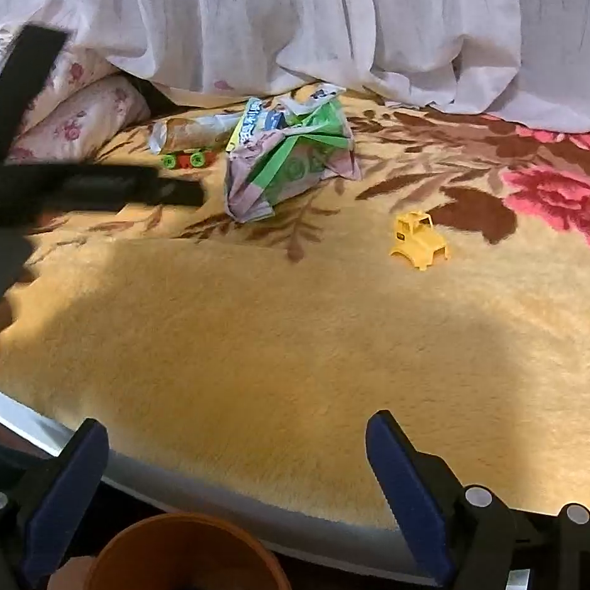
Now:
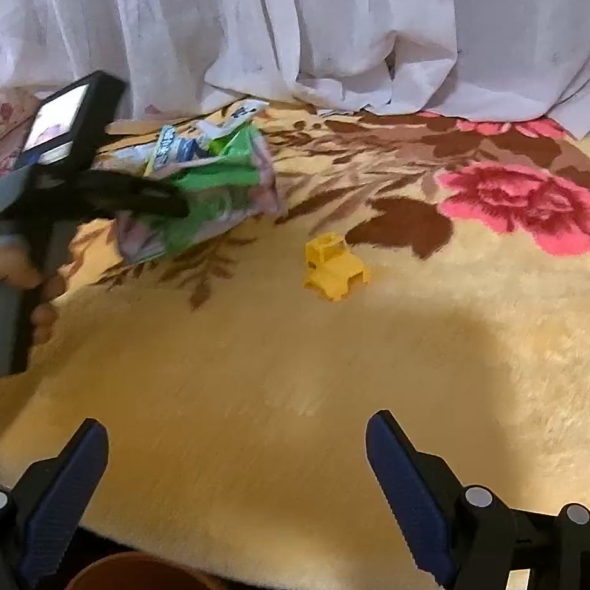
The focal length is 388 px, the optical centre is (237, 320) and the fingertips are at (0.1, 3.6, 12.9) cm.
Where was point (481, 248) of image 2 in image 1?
[541, 241]
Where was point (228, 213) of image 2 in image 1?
[306, 177]
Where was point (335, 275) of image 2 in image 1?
[422, 246]
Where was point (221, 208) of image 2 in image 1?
[300, 172]
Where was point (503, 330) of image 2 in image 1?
[565, 309]
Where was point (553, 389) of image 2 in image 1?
out of view
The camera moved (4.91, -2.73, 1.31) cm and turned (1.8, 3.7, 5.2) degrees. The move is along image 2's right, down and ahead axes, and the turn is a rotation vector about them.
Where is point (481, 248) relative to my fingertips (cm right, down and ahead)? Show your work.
Same point in image 1: (541, 241)
Lens distortion: too large to triangulate
Depth ≈ 27.6 cm
Right of the camera ≈ 20.6 cm
Down from the camera ≈ -6.1 cm
Offset = (right, down, depth) - fingertips = (20.6, -6.1, 27.6) - (0.1, 3.6, 12.9) = (20.5, -9.7, 14.7) cm
Would closing now pinch that exact spot? no
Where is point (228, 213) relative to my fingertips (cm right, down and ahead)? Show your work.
Same point in image 1: (306, 177)
Lens distortion: too large to triangulate
Depth ≈ 32.2 cm
Right of the camera ≈ -0.8 cm
Down from the camera ≈ -9.1 cm
Offset = (right, down, depth) - fingertips = (-0.8, -9.1, 32.2) - (0.1, 3.6, 12.9) = (-0.9, -12.7, 19.3) cm
Would closing now pinch that exact spot? no
